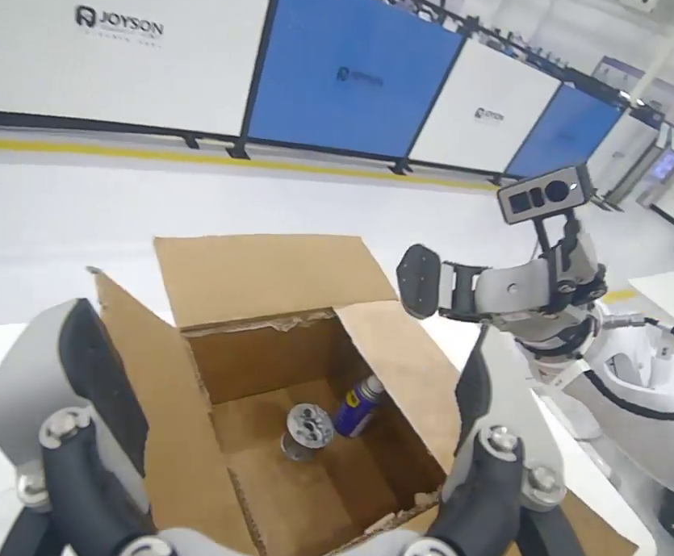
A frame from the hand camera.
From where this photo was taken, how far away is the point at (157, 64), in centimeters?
Approximately 204.5 centimeters
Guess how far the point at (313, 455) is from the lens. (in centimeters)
Approximately 45.5 centimeters
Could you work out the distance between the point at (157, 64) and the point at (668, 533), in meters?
Approximately 3.124 meters
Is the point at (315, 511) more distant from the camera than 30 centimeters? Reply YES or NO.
YES
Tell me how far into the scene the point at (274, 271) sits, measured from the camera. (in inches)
Approximately 18.2 inches
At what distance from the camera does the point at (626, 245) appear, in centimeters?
Approximately 438.3 centimeters
